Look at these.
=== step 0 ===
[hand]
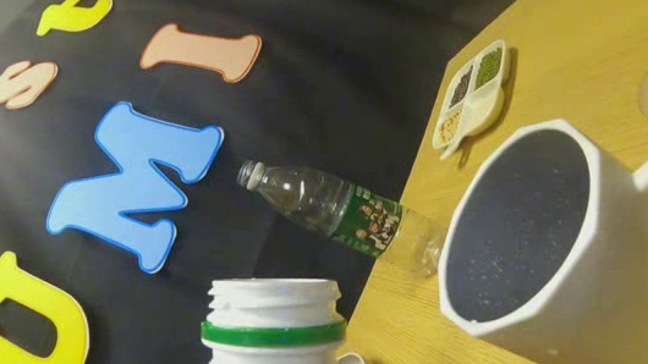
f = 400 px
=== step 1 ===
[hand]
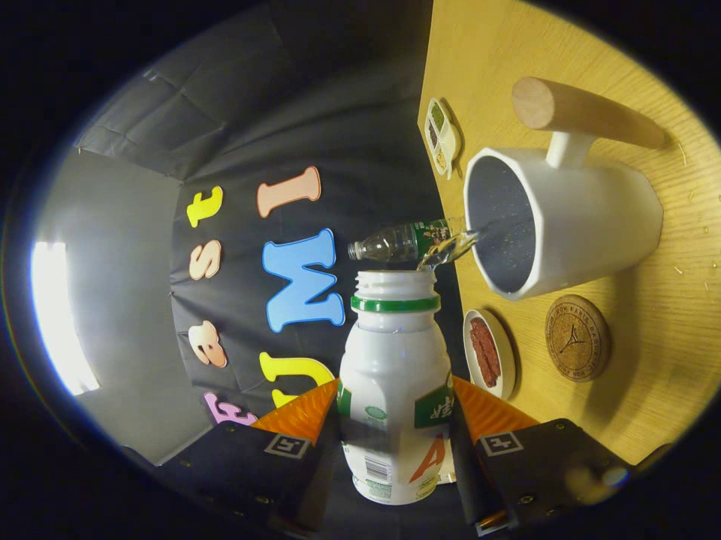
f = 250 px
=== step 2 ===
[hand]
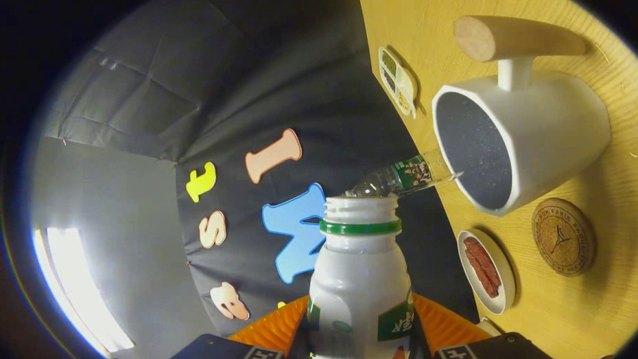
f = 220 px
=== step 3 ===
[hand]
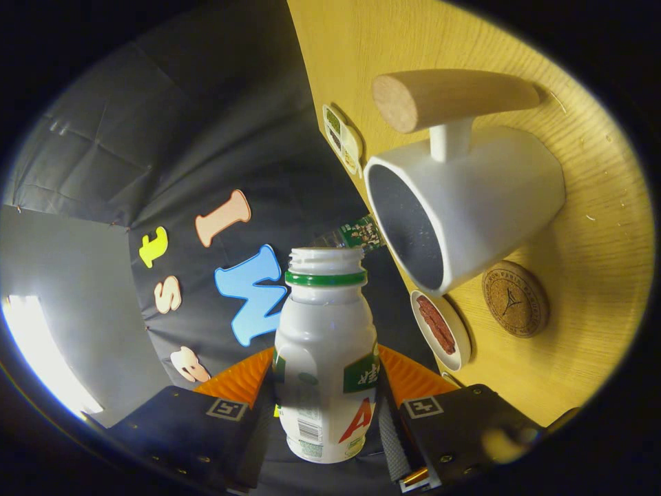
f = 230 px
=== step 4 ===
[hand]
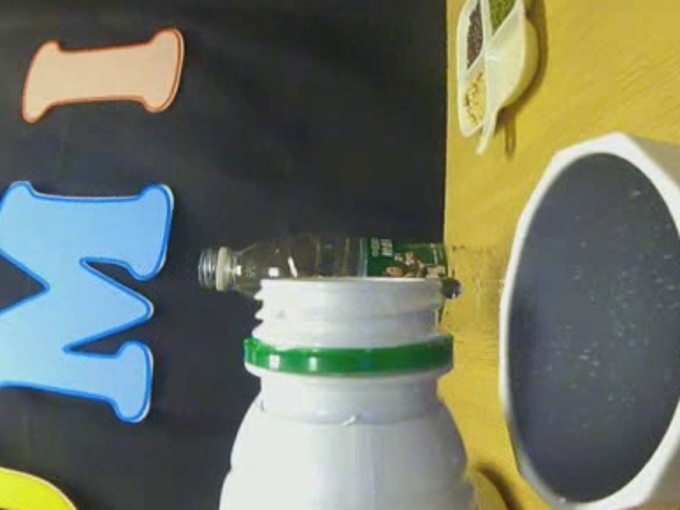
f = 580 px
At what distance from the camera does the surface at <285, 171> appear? The camera sees the surface at <285, 171> at a depth of 74.6 centimetres.
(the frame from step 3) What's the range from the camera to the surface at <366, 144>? The surface at <366, 144> sits 38.4 centimetres from the camera.
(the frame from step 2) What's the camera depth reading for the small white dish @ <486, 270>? The small white dish @ <486, 270> lies at roughly 30.3 centimetres from the camera.
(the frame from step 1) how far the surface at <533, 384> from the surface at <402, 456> The distance of the surface at <533, 384> from the surface at <402, 456> is about 27.3 centimetres.
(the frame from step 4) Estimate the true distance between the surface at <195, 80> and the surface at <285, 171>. Taking depth into account, the surface at <195, 80> and the surface at <285, 171> are 21.1 centimetres apart.
